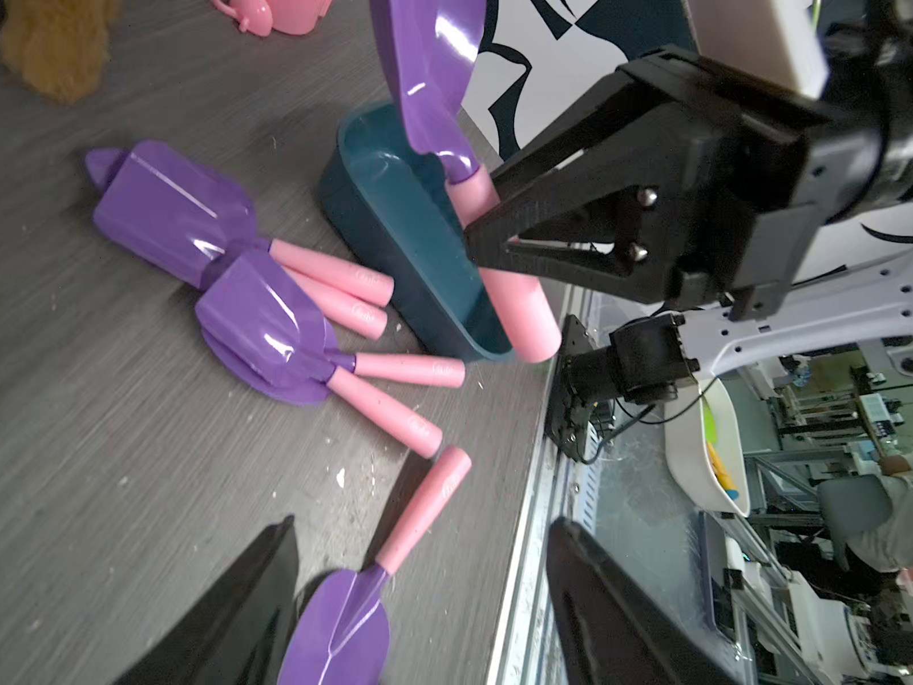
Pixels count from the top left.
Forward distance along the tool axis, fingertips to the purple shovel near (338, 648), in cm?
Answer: Approximately 7.0 centimetres.
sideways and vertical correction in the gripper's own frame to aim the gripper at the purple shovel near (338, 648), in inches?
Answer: It's 1.9 inches left and 7.6 inches down.
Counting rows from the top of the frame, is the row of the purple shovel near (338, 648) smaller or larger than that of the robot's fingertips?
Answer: The row number is larger for the purple shovel near (338, 648).
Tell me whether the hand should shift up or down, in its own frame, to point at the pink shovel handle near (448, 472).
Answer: The gripper should go down.
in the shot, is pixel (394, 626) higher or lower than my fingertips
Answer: In the shot, pixel (394, 626) appears lower than the fingertips.
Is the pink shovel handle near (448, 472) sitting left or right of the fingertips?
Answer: Hmm, right.
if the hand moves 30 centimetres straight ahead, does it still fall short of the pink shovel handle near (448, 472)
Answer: nope
